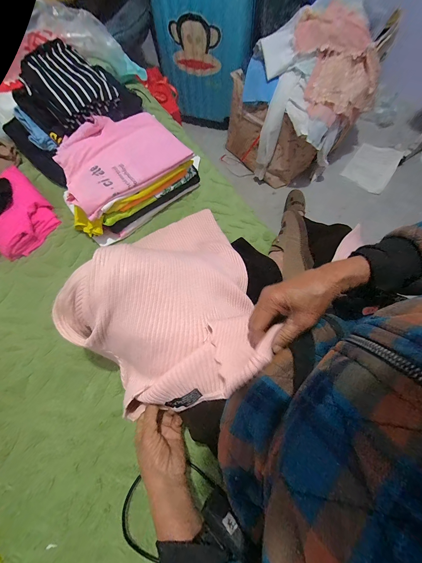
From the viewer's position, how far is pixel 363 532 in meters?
0.112

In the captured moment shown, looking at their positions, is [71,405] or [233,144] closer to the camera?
[71,405]

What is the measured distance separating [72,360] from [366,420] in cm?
51.4

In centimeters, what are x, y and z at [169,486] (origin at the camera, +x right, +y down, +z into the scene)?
(-5.2, 25.5, 28.8)

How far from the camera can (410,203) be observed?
1114 mm

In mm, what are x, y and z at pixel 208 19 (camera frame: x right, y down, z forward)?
(-8, -963, 848)

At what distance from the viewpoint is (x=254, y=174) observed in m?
1.146

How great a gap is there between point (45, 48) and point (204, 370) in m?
0.823

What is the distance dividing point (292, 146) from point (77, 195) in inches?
33.63

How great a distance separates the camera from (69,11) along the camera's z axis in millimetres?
626

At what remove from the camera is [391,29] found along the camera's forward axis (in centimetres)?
107.1

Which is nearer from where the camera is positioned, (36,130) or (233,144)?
(36,130)

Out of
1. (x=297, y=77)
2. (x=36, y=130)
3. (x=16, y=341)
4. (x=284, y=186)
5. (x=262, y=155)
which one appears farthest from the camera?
(x=284, y=186)

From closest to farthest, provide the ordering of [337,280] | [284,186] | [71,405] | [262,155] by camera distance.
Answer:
[337,280] < [71,405] < [262,155] < [284,186]

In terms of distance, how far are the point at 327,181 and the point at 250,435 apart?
4.058 feet

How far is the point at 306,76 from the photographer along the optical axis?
0.780 m

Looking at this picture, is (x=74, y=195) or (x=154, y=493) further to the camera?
(x=74, y=195)

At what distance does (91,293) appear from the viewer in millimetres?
310

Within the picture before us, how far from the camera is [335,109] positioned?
0.826 m

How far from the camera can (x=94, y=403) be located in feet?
1.466

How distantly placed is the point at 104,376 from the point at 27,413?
0.152m

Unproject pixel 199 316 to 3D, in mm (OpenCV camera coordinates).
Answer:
(-17, 53, 346)

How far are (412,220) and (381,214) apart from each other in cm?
15.6
